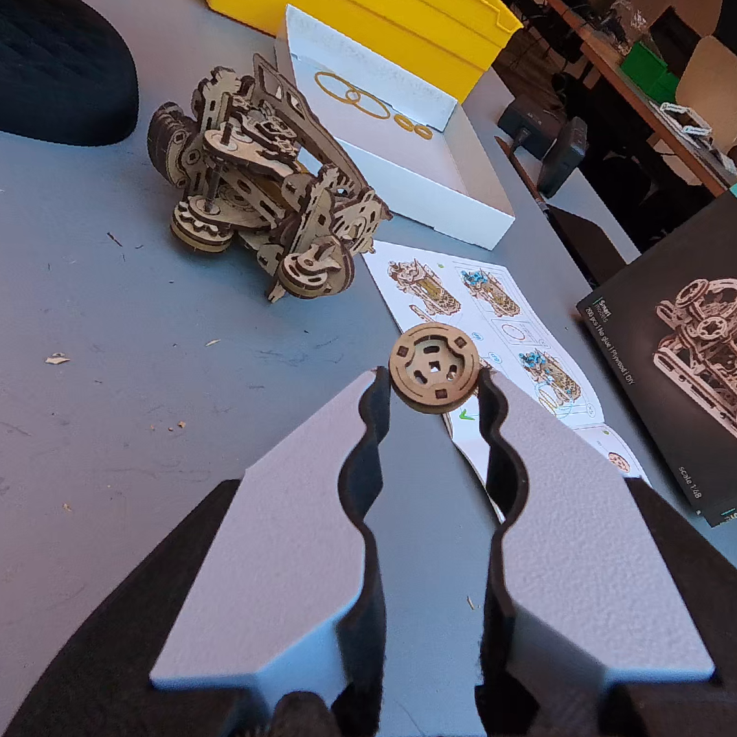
Which would the camera see as farther away: the point at (x=713, y=357) or the point at (x=244, y=112)? Tell me briefly.
I'd go with the point at (x=713, y=357).
Tell me which of the point at (x=184, y=219) and the point at (x=453, y=574) sits nearer to the lens. Tell me briefly.
The point at (x=453, y=574) is the nearer one.
quick q: the point at (x=241, y=122) under 35 cm from the cam?
yep
Depth estimate for the point at (x=42, y=290), please. Give it in centimeters. Tell me briefly.
That's 22.3 cm.
What depth would a depth sensor at the camera report for the point at (x=405, y=478)? Give it in centimeters. Tell me briefly.
Depth: 23.7 cm.
Find the real distance, not the image one, between the point at (x=453, y=574) and the point at (x=244, y=112). Give it in centimeters. Tell me briefly.
Just about 22.3 cm.
